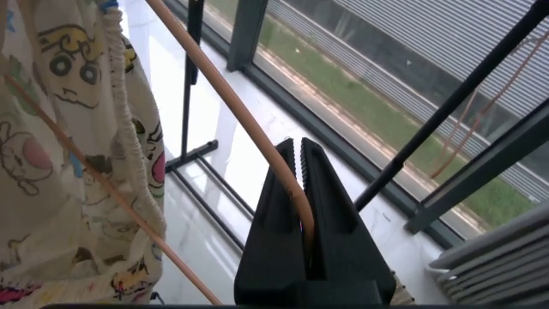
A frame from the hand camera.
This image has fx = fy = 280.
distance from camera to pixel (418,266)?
Around 102.9 centimeters.
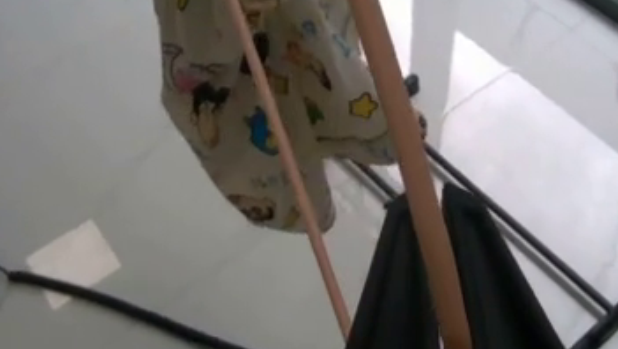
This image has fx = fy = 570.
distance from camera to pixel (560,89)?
Around 134.2 centimeters.
